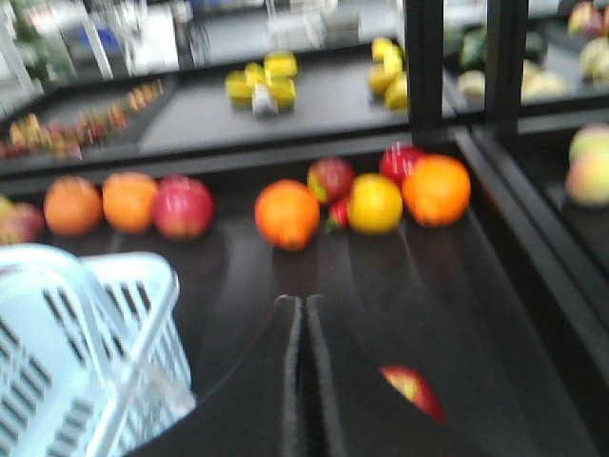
Need depth of the red apple near 414,388 from the camera.
1) 47 in 2) 26 in 3) 14 in 4) 8 in
3
Guess how far pixel 147,367 is from the lens.
1) 8 in 2) 13 in
2
Is the separation between pixel 420,86 and the camera under 42 in?
1) No 2) Yes
2
Which has the larger depth value, pixel 453,193 or pixel 566,41?
1) pixel 566,41 2) pixel 453,193
1
For the log: distance between pixel 566,41 and pixel 147,367?
1) 52 in 2) 108 in
1
With pixel 410,337 as zero, what's the depth of pixel 589,28?
1) 28 in 2) 15 in
1
From the viewpoint of this shot, is pixel 452,442 under 3.5 in away?
1) No 2) Yes
2
Find the distance between the red apple near 414,388 and pixel 452,442.
1) 6 in 2) 13 in 3) 9 in
2
